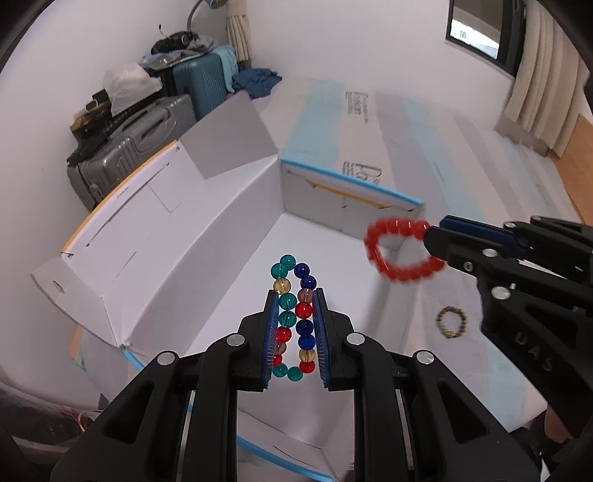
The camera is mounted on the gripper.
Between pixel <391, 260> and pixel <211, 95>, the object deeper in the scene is pixel <211, 95>.
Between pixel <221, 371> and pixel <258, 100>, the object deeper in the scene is pixel <258, 100>.
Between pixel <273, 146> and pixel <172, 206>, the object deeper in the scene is pixel <172, 206>.
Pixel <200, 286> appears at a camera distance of 267 mm.
